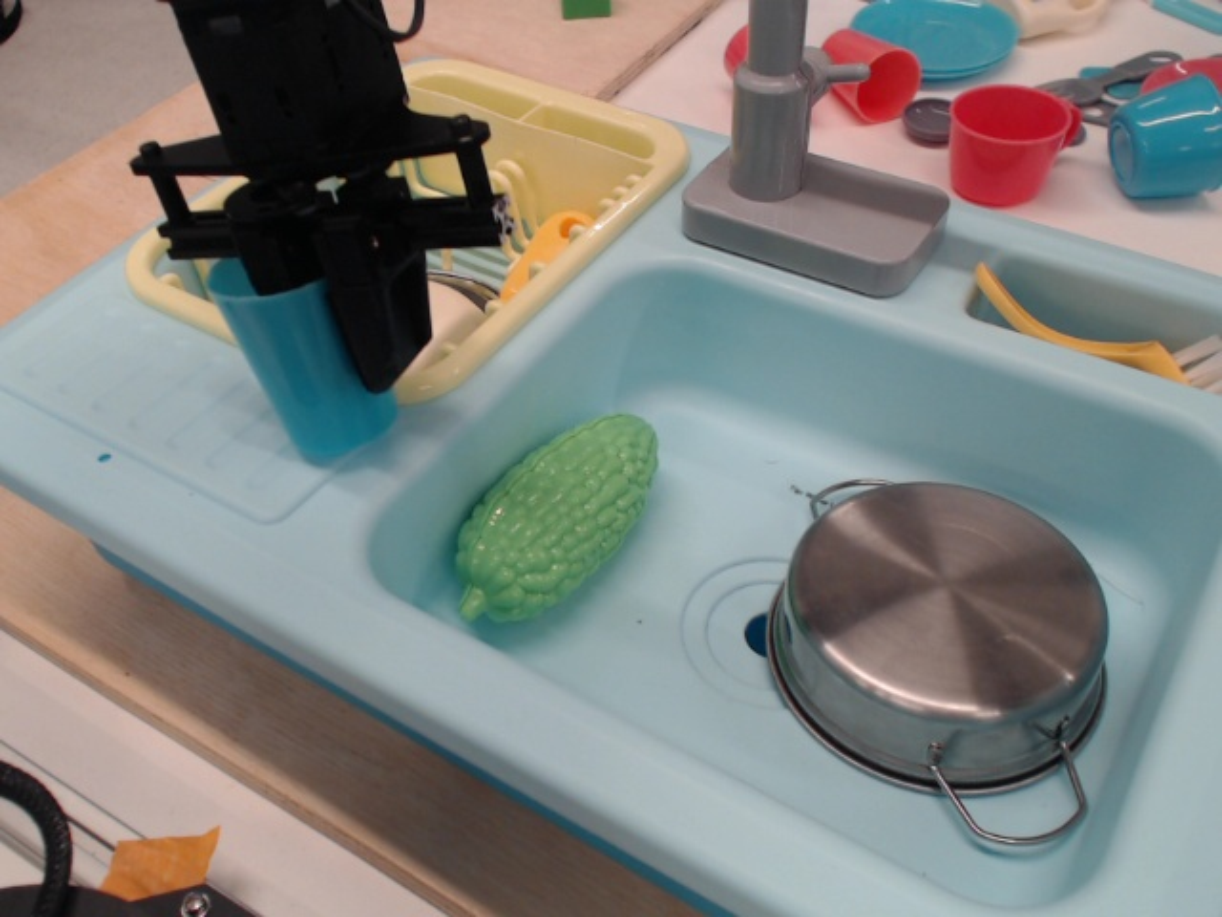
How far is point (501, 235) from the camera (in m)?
0.283
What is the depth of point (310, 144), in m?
0.274
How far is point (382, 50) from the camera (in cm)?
29.6
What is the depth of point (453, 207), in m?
0.283
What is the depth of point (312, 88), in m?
0.269
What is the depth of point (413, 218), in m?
0.285
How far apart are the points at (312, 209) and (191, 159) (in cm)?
3.2
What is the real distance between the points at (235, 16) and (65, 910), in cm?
20.4
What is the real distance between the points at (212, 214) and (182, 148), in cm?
1.8
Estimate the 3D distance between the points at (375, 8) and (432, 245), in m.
0.062
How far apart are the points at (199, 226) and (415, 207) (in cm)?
6.4
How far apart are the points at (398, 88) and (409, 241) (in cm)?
4.5
